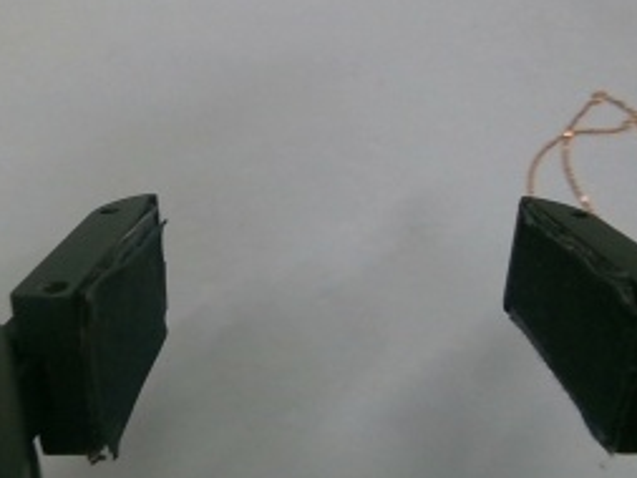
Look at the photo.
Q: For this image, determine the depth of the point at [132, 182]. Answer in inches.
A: 5.4 inches.
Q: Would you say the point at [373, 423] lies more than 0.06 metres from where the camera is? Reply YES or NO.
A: YES.
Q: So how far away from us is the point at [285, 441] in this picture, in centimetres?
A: 11.4 centimetres.
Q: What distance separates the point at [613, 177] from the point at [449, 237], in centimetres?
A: 5.2 centimetres.
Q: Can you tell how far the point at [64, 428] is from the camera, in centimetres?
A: 7.0 centimetres.
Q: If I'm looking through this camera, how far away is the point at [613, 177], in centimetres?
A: 15.2 centimetres.
